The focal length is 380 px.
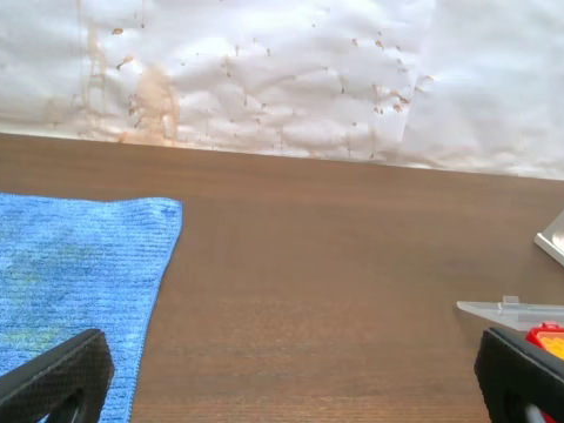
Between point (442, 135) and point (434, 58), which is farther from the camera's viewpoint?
point (442, 135)

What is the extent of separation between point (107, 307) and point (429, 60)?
0.54m

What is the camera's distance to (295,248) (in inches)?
16.14

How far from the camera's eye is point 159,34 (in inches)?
20.66

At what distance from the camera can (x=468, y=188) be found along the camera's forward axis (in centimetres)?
59.6

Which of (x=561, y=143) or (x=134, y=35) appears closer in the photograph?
(x=134, y=35)

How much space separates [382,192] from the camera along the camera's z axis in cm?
55.2

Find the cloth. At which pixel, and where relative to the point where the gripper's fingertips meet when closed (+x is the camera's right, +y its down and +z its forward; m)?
[24, 295], offset (-0.209, 0.032, 0.209)

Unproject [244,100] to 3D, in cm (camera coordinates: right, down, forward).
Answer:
(-5.6, -16.7, 57.5)

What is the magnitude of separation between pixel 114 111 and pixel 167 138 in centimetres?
8.4

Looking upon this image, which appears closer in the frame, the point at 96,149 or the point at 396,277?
the point at 396,277

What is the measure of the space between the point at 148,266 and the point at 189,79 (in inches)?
12.49

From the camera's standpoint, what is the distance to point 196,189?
49.1 cm

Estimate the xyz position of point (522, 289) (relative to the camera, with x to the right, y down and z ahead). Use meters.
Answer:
(0.253, 0.082, 0.396)

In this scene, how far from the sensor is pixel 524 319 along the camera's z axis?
0.35 m

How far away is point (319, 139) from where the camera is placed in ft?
2.01

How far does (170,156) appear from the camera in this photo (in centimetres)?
56.5

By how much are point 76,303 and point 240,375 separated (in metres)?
0.14
